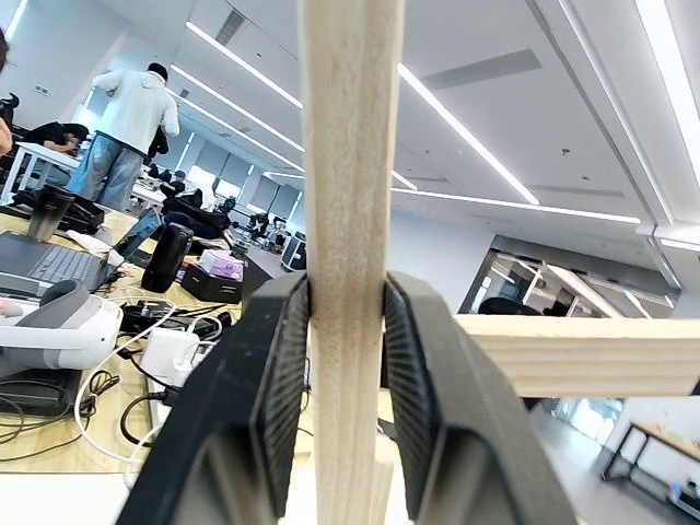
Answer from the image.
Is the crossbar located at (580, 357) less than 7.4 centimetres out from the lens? no
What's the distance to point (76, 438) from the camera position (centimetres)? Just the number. 40.8
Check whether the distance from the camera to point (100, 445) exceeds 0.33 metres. yes
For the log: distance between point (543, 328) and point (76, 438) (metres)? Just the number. 0.531
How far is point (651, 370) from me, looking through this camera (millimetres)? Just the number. 133
